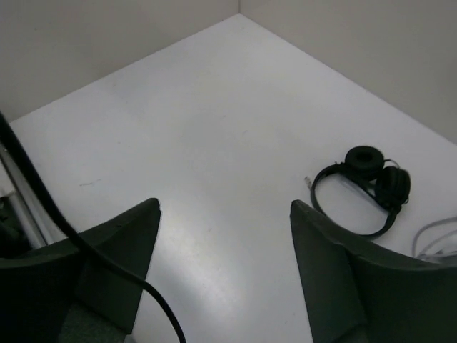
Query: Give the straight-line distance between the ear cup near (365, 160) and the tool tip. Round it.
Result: 45 centimetres.
